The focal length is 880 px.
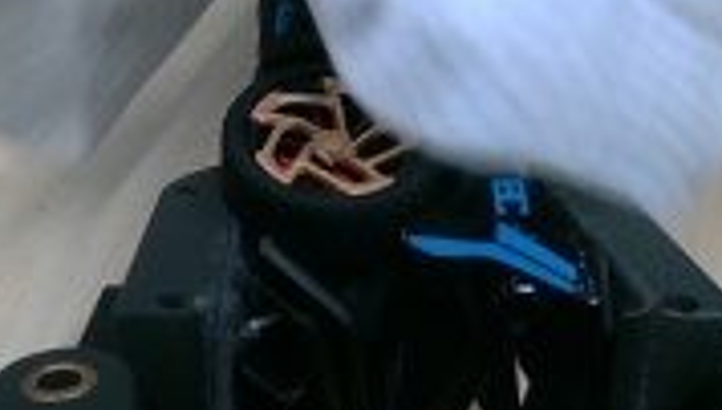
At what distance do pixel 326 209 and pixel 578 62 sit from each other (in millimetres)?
31

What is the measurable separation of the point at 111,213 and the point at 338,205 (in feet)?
0.292

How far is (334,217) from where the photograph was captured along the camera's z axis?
0.277ft

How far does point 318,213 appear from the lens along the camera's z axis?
0.277 ft

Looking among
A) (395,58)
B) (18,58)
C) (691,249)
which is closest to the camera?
(395,58)

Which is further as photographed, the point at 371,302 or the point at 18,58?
the point at 18,58

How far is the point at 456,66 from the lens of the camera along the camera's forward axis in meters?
0.087

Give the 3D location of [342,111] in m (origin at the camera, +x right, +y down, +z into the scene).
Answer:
(-0.002, -0.010, 0.092)

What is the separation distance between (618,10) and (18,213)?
0.114 meters

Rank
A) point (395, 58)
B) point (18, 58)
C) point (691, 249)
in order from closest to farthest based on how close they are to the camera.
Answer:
point (395, 58) → point (18, 58) → point (691, 249)

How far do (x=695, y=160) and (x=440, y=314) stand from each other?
0.115 feet

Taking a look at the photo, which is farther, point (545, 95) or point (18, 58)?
point (18, 58)

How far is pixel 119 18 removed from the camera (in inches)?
4.43

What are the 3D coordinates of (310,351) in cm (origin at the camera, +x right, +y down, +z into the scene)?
(-0.5, 1.4, 8.6)

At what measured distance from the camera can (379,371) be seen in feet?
0.276

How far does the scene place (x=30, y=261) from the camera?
153 millimetres

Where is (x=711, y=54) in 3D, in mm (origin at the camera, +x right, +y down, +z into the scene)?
(38, -16, 98)

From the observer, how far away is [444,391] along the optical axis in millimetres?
84

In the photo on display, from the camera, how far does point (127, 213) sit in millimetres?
161

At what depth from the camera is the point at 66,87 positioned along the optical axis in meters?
0.119
